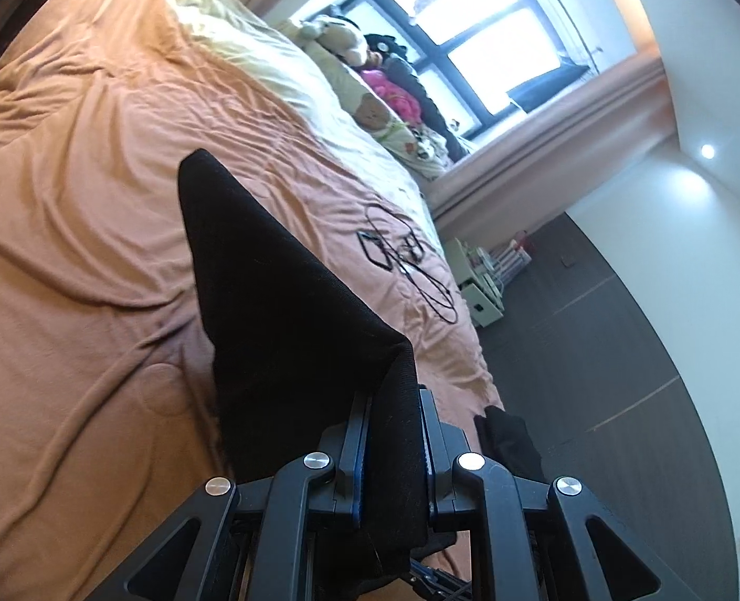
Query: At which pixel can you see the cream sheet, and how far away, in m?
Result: column 262, row 55, 0.71 meters
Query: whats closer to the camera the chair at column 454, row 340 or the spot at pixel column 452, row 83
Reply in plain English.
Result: I can't see the chair here.
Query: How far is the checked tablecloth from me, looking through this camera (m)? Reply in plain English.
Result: I can't find the checked tablecloth in this picture.
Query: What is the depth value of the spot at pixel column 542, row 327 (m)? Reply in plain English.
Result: Depth: 1.58 meters.
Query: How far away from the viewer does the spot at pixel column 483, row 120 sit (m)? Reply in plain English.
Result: About 2.20 meters from the camera.
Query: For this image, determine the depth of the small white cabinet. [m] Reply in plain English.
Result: About 1.66 meters.
